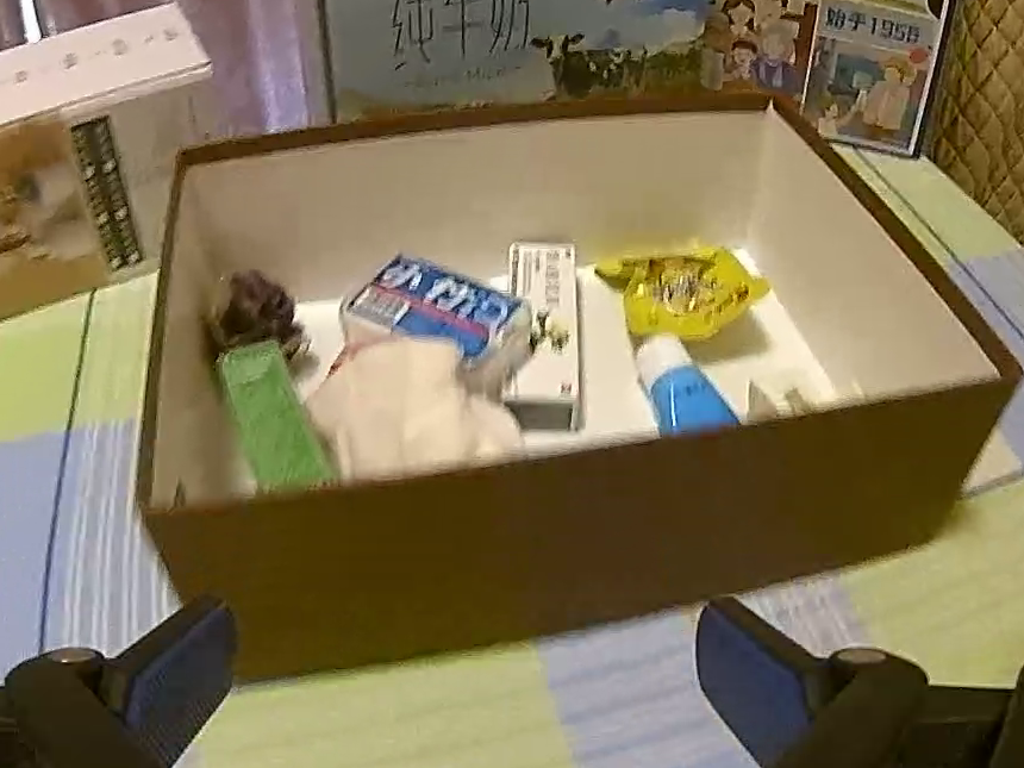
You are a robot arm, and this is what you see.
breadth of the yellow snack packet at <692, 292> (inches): 3
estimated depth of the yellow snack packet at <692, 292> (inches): 19
